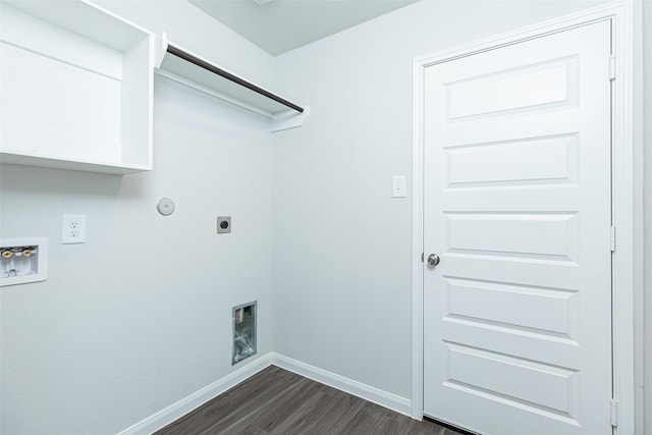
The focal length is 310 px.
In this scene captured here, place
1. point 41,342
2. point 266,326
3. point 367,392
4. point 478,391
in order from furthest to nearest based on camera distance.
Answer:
point 266,326, point 367,392, point 478,391, point 41,342

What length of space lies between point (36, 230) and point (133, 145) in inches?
20.1

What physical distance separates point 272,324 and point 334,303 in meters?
0.61

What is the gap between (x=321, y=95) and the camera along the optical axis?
2141 millimetres

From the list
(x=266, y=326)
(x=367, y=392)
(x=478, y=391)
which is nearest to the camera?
(x=478, y=391)

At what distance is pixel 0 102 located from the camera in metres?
1.13

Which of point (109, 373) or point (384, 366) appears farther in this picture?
point (384, 366)

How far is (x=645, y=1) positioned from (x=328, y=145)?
5.22ft

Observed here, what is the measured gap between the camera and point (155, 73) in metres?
1.62

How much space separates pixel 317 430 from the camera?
66.2 inches

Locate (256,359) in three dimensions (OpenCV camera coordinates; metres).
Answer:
(-0.51, 1.03, 2.26)

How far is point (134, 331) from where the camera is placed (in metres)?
1.58

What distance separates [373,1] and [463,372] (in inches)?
82.8

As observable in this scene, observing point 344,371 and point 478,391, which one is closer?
point 478,391

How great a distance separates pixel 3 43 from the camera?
3.75 ft

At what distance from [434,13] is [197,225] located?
181 cm

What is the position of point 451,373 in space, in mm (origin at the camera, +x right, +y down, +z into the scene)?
(684, 847, 1688)

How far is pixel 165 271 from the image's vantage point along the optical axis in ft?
5.62

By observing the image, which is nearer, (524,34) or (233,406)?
(524,34)

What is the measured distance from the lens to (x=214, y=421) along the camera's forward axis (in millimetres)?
1744

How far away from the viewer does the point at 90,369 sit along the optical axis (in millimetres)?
1426

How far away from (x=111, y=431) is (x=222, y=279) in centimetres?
89

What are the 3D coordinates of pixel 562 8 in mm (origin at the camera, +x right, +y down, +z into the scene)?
(1073, -946, 1407)
